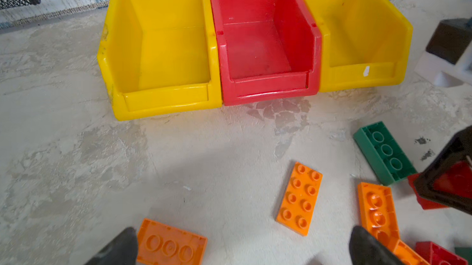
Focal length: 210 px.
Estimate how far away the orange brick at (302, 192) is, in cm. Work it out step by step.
True span ≈ 6.3 cm
Edge pixels: (291, 229), (310, 169)
Span in pixels = sqrt((310 - 291)^2 + (229 - 169)^2) = 63 px
Depth = focal length * true span / span in pixels = 210 * 6.3 / 63 = 21.0 cm
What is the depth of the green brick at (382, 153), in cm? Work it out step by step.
True span ≈ 3.9 cm
Edge pixels: (368, 162), (398, 144)
Span in pixels = sqrt((398 - 368)^2 + (162 - 144)^2) = 35 px
Depth = focal length * true span / span in pixels = 210 * 3.9 / 35 = 23.4 cm
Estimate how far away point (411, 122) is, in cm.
29.1
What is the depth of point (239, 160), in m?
0.252
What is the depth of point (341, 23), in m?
0.373
